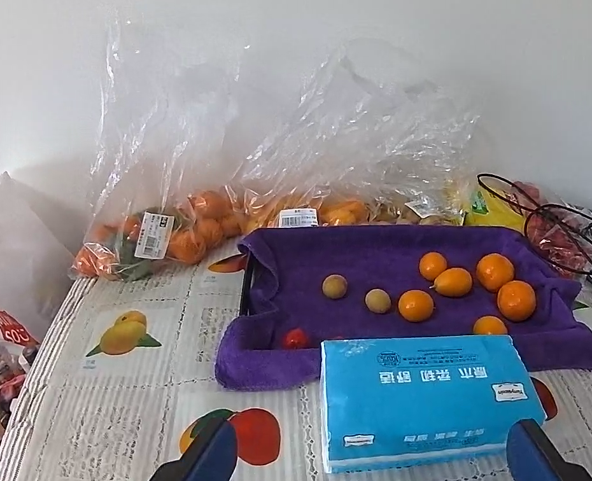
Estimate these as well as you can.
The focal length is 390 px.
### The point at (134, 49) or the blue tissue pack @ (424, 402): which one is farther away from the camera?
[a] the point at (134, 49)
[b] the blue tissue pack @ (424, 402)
a

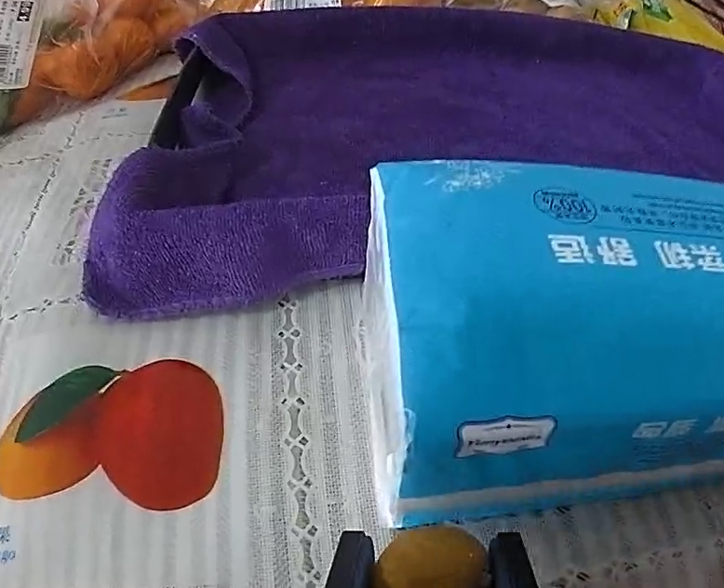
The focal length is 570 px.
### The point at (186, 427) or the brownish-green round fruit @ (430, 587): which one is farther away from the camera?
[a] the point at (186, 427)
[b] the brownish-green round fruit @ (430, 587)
a

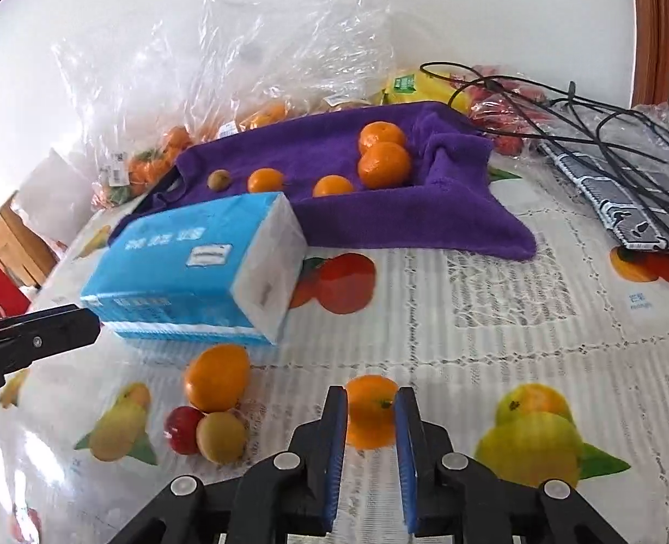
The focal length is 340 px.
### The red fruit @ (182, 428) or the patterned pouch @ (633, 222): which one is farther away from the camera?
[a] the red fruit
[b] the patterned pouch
b

